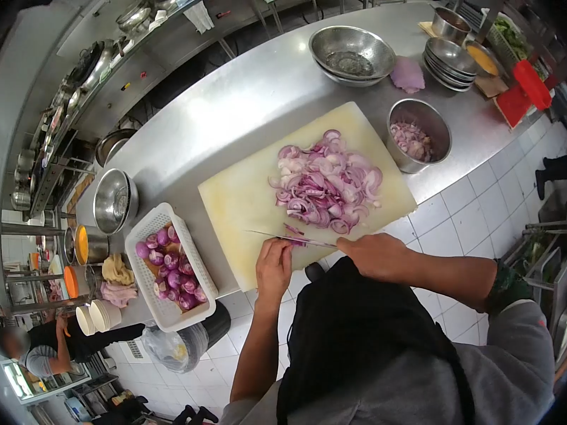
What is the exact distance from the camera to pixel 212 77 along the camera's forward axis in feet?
2.101

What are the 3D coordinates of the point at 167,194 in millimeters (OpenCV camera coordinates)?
(-380, -60, 641)

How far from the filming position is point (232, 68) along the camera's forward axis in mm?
628

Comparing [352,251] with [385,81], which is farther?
[385,81]

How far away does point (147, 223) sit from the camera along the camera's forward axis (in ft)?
1.820

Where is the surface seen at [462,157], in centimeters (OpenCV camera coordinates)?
(50.0, -15.4, 44.1)

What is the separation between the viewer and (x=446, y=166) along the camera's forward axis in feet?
1.497

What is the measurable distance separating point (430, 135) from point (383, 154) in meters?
0.167

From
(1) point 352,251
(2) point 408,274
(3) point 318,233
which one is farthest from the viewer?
(3) point 318,233

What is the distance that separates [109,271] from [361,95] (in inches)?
42.08

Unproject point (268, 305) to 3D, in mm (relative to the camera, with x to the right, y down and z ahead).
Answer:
(-29, 188, 413)

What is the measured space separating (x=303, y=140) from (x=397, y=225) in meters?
1.078

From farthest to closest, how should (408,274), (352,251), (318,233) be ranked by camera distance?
1. (318,233)
2. (352,251)
3. (408,274)

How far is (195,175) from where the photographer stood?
612 mm

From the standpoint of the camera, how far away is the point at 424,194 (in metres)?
0.455

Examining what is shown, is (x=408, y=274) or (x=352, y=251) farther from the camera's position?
(x=352, y=251)

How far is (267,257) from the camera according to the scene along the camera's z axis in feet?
1.402

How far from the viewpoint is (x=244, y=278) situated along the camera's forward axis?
50.2 centimetres

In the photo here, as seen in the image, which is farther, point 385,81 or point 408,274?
point 385,81

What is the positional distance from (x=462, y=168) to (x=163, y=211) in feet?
2.725

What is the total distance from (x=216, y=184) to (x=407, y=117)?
20.98 inches

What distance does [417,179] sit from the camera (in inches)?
18.54

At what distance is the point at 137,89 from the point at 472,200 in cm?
296.0
